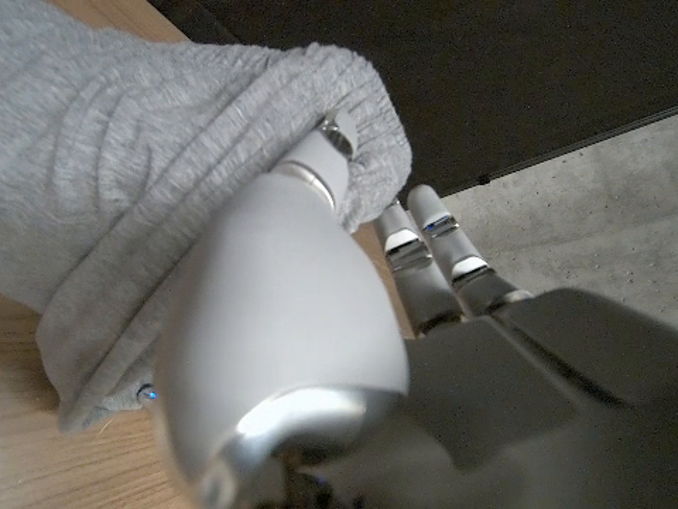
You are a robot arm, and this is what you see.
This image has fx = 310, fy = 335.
Give me the depth of the surface at (352, 38).
Options: 412.4cm | 45.7cm | 95.2cm | 198.1cm
=> 45.7cm
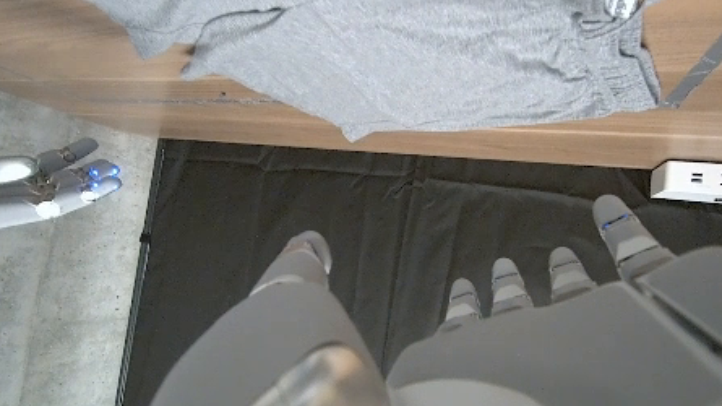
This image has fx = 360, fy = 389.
Give me the depth of the surface at (373, 47).
Options: 16.7cm | 36.7cm
=> 36.7cm
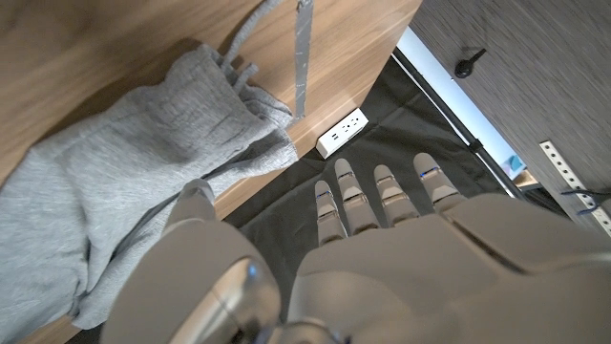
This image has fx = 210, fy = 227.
Give me the depth of the surface at (542, 49).
Options: 96.5cm | 185.7cm
=> 96.5cm
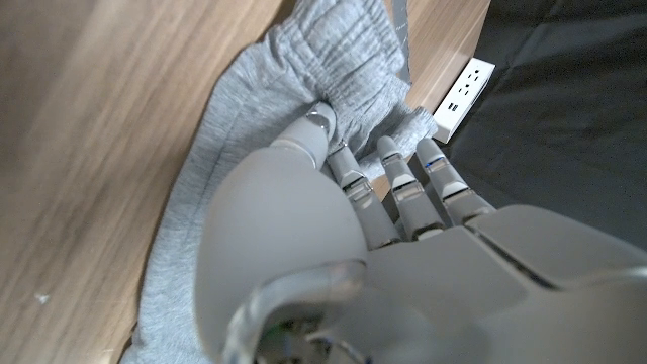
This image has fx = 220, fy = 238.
Give me the depth of the surface at (170, 345).
Options: 55.6cm | 14.9cm | 23.1cm | 35.8cm
=> 14.9cm
